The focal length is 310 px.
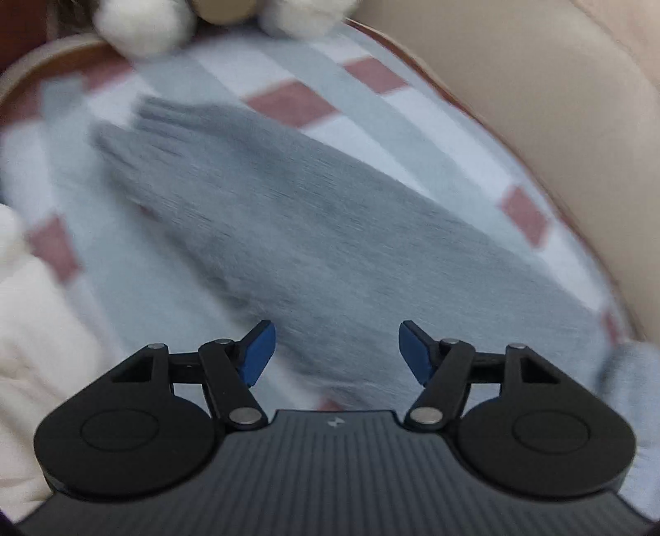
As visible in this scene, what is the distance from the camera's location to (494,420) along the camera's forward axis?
0.186 feet

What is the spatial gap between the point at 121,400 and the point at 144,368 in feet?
0.075

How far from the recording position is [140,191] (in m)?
0.187

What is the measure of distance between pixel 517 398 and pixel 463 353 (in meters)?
0.033

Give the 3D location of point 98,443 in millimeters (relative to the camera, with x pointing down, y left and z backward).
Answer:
(37, 52, -45)

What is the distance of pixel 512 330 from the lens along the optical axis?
23.2 centimetres

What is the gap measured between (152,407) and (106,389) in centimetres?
1.8

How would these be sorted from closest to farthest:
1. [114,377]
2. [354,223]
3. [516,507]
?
[516,507], [114,377], [354,223]

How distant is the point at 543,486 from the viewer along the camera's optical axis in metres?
0.037

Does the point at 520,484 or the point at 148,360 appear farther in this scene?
the point at 148,360

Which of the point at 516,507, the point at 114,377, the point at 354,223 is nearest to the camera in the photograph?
the point at 516,507

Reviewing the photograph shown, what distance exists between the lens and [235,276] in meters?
0.189

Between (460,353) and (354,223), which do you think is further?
(354,223)

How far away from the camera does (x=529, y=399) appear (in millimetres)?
61

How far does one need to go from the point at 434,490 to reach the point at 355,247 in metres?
0.187

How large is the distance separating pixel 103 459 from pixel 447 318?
0.226 metres

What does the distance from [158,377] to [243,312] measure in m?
0.115

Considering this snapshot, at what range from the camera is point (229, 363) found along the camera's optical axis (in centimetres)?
8.8

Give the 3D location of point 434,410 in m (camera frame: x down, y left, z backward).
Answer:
(0.031, -0.023, -0.064)

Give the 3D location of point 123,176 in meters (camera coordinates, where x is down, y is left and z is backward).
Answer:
(-0.076, 0.163, -0.186)

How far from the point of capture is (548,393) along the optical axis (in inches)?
2.43

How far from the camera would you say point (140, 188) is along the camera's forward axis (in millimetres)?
187
